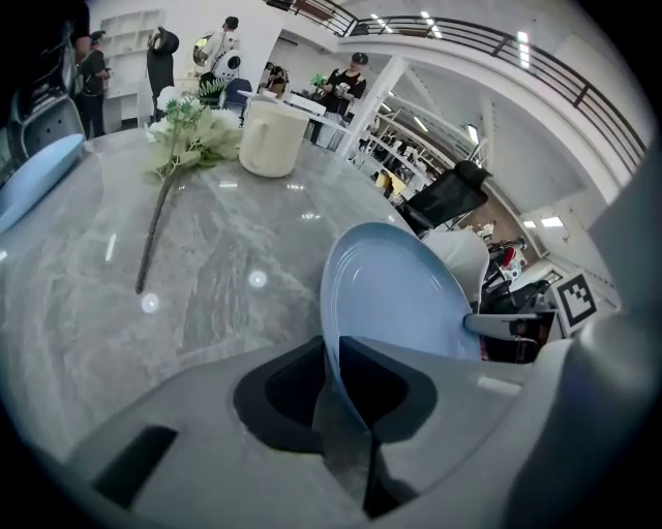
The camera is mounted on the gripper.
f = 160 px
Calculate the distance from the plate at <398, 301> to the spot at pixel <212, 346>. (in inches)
7.0
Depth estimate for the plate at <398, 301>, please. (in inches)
6.6
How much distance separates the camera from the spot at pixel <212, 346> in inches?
3.2
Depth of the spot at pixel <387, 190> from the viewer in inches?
48.1
